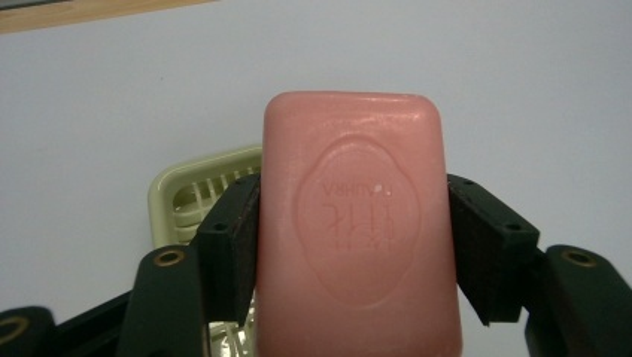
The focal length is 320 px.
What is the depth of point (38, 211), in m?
0.202
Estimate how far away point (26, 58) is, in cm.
26.1
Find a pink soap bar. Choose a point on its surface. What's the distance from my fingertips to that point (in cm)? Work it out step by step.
Where the fingertips would meet: at (345, 197), depth: about 11.2 cm
Pink soap bar: at (356, 298), depth: about 6.8 cm
Forward = object depth - fingertip depth = 6.8 - 11.2 = -4.4 cm
Right of the fingertips: about -0.2 cm
Down from the fingertips: about 1.9 cm
Straight-line distance = sqrt(forward^2 + right^2 + down^2) = sqrt((-4.4)^2 + (-0.2)^2 + 1.9^2) = 4.8 cm
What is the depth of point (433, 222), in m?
0.073
